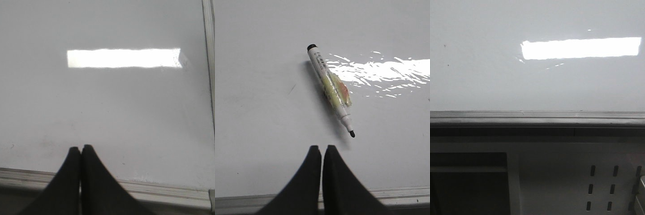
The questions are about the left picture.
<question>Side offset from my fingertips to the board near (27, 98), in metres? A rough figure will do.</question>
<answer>left 0.07</answer>
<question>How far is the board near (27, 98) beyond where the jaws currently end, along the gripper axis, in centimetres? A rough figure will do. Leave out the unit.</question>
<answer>16</answer>
